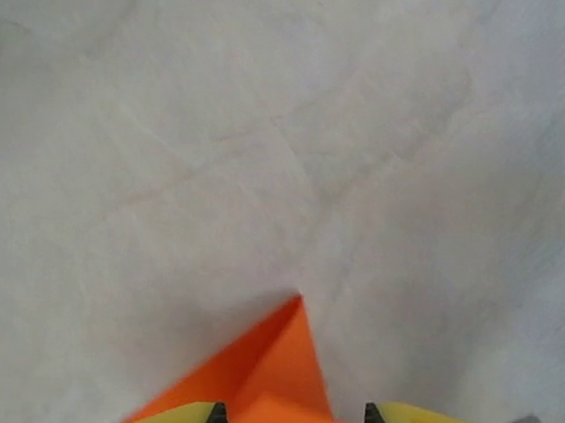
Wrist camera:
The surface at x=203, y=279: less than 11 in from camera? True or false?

true

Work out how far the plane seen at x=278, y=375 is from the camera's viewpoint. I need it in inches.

8.4 in

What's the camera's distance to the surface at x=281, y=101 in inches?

8.4 in

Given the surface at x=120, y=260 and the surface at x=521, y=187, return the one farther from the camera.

the surface at x=521, y=187

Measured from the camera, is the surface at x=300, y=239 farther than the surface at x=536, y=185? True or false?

false

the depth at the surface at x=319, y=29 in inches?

9.0 in

